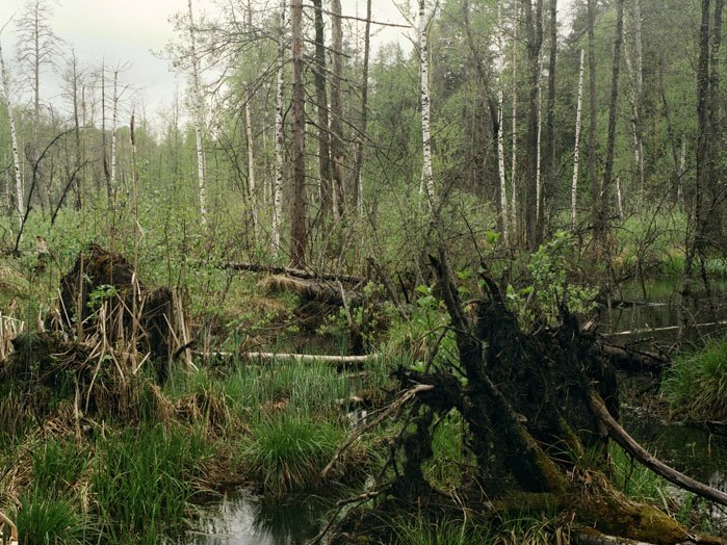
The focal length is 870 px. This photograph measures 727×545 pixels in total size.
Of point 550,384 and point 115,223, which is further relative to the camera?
point 115,223

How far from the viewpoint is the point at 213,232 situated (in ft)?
34.0

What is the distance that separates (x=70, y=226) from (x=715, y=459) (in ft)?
23.2

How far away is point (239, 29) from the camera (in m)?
13.5

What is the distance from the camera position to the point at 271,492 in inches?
235

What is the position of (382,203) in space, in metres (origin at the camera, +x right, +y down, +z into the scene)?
(0.31, -1.37, 17.36)

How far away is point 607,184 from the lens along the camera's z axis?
758 inches

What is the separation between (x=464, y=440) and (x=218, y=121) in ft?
40.3

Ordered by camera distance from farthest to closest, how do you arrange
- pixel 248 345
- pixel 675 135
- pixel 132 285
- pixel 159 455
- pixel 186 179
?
pixel 675 135 > pixel 186 179 > pixel 248 345 > pixel 132 285 > pixel 159 455

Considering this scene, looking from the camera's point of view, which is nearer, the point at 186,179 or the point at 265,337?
the point at 265,337

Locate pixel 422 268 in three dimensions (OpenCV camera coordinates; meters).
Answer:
(0.72, -0.05, 11.29)

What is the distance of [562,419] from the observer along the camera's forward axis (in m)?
4.88

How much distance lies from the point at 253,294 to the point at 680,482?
24.5 ft

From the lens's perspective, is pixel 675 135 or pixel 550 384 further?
pixel 675 135

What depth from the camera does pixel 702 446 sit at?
7377 millimetres

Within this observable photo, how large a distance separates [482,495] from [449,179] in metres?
11.0

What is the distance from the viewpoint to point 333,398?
709 cm

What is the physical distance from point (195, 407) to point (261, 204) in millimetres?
8554

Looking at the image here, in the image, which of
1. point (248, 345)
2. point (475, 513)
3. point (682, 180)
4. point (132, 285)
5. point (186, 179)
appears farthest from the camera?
point (682, 180)

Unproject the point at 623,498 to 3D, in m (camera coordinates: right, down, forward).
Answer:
(1.31, 1.17, 4.67)

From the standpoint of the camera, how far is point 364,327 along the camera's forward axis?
963 centimetres

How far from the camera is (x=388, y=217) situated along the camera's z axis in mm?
14351

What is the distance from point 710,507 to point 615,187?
26714mm
